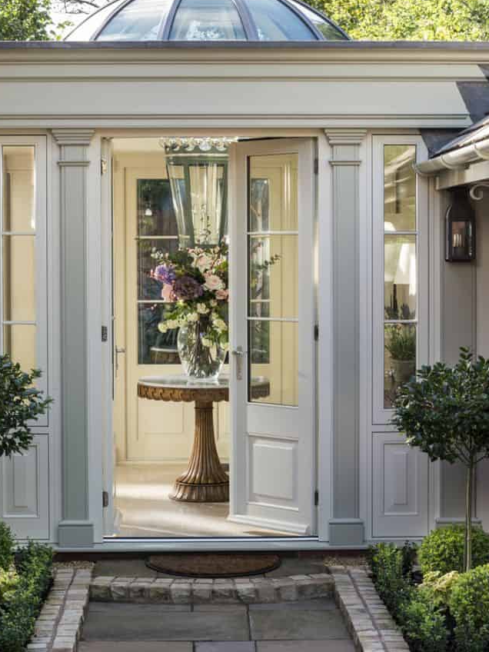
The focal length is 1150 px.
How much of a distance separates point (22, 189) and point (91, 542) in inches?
82.0

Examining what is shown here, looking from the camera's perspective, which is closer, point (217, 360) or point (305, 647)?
point (305, 647)

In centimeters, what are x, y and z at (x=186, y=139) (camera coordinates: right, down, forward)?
(-41, -132, 809)

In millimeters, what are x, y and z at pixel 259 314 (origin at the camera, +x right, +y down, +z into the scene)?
(91, -73, 7002)

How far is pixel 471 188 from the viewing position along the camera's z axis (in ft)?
20.0

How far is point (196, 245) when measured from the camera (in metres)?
8.49

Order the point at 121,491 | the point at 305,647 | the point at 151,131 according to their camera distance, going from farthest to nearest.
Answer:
1. the point at 121,491
2. the point at 151,131
3. the point at 305,647

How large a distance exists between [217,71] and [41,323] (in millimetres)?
1760

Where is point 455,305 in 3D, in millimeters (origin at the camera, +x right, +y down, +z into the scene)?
(1224, -119, 6686)

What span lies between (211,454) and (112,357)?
181cm

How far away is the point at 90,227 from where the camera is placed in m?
6.58

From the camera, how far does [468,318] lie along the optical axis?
6.70 meters

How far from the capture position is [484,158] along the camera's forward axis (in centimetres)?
533

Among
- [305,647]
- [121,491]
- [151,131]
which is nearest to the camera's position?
[305,647]

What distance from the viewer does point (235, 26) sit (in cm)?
760

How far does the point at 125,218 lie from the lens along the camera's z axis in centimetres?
964

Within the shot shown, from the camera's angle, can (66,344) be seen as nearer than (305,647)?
No

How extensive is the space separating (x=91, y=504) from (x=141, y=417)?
3120 mm

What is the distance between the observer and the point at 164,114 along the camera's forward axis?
6476mm

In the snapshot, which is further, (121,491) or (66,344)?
(121,491)

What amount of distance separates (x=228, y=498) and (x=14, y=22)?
16.3 meters

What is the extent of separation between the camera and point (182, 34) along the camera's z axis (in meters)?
7.46

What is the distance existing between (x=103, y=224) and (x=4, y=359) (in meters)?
1.10
